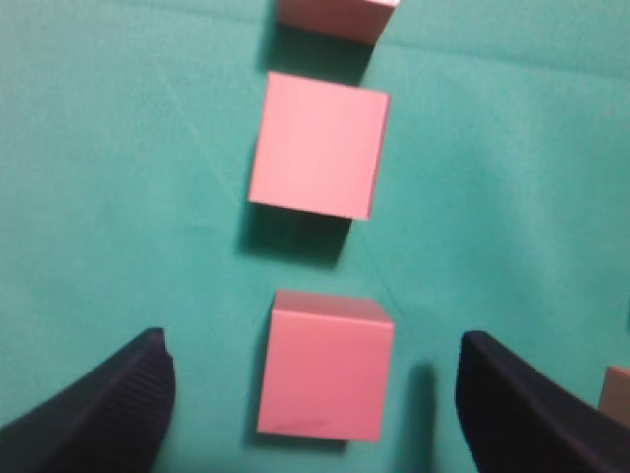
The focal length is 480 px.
Q: camera to the spot at pixel x=573, y=363 distance pls
Use cm.
A: Around 15.2 cm.
Q: Does the spot at pixel x=598, y=174 sit beyond the 20 cm mark from the camera? Return a boolean.
A: False
Q: Looking at this photo, is the spot at pixel x=96, y=449 farther from the camera than the spot at pixel x=378, y=29? Return a boolean.
A: False
Q: In this picture, how far from the camera is the spot at pixel x=421, y=60, in cm?
A: 14.5 cm.
